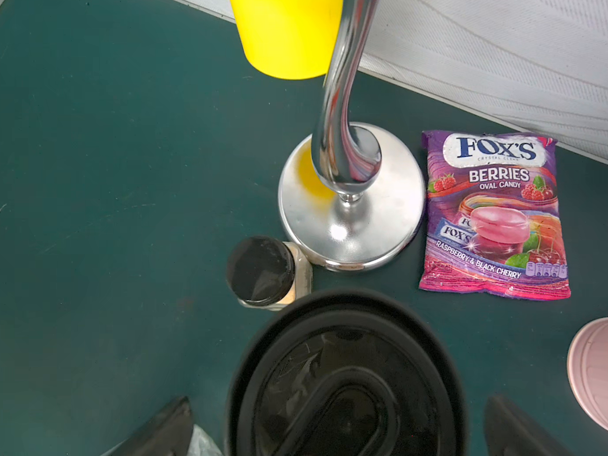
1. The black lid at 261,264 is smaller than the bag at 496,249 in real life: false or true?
true
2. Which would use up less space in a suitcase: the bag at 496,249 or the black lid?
the black lid
